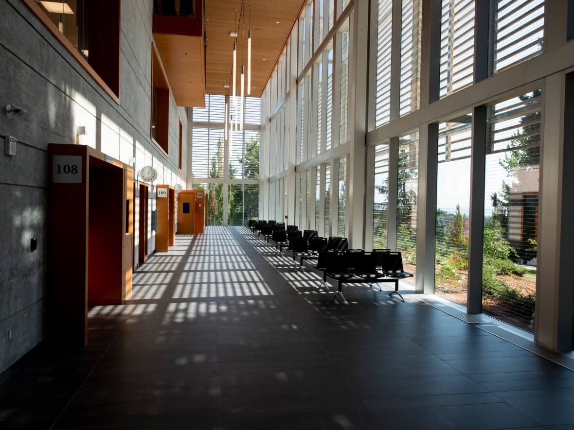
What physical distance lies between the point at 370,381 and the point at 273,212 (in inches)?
919

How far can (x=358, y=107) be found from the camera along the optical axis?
10484 millimetres

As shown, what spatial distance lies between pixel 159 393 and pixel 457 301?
16.8ft

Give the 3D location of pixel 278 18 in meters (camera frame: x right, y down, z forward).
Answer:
(-0.34, -8.32, 18.12)

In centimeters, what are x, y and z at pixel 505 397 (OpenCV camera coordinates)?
(176, 148, 346)

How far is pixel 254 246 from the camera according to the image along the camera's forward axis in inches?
668

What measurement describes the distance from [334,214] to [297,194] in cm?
627

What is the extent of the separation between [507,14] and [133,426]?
258 inches

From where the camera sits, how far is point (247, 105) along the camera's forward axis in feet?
107

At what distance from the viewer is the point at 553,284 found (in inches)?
181

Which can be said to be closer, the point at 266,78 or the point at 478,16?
the point at 478,16

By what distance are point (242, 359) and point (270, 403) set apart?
1.02 meters

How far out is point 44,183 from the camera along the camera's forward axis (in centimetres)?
440

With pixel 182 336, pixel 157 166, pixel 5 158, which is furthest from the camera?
pixel 157 166

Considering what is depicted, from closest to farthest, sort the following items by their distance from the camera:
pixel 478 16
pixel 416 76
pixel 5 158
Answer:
pixel 5 158
pixel 478 16
pixel 416 76

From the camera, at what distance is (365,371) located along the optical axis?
3.96 meters

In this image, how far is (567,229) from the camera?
4566 millimetres

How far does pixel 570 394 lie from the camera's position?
11.5 ft

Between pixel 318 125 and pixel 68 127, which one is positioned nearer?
pixel 68 127

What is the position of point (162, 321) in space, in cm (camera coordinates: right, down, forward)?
(-162, 139, 556)

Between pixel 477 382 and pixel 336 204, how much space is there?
30.6 feet

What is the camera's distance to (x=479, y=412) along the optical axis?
10.4 ft

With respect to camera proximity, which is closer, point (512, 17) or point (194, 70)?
point (512, 17)
